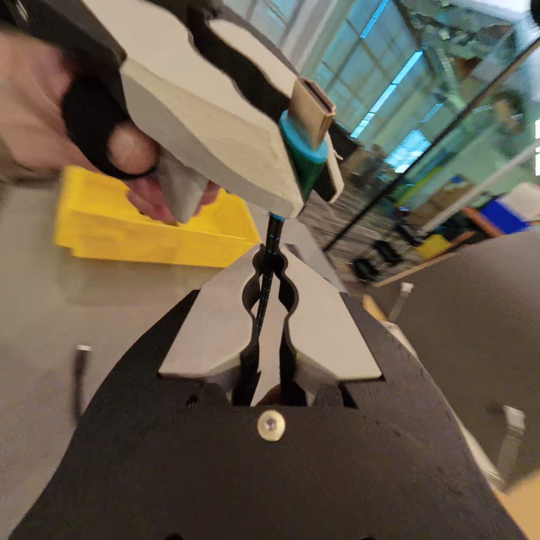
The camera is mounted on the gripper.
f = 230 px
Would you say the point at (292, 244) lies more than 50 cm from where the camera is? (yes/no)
yes
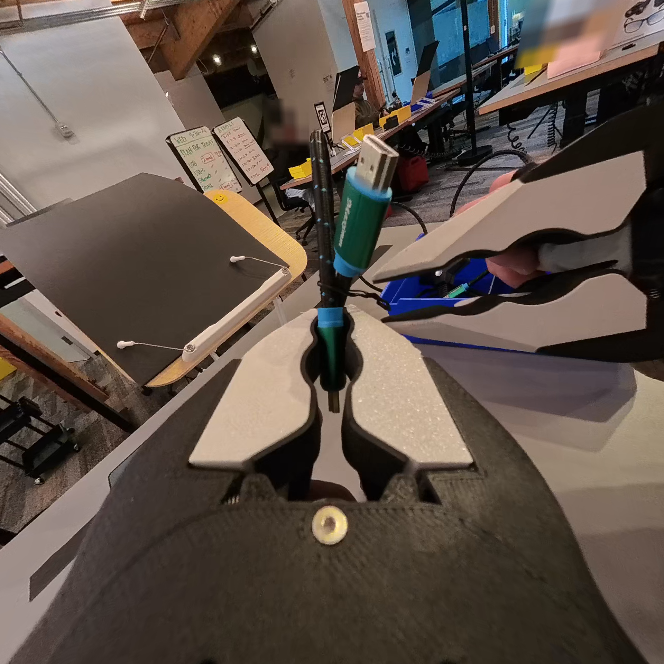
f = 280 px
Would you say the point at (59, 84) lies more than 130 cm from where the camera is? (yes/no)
yes
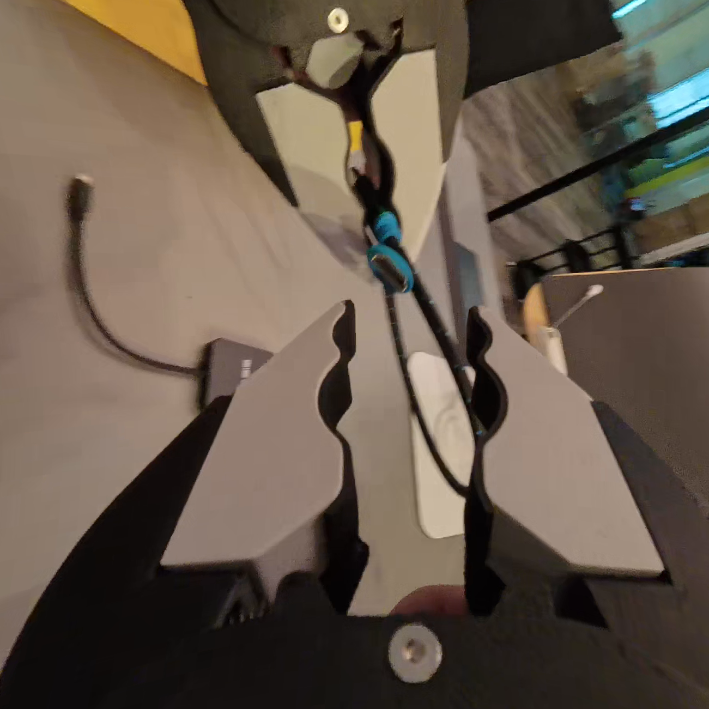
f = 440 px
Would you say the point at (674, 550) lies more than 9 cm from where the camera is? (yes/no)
no
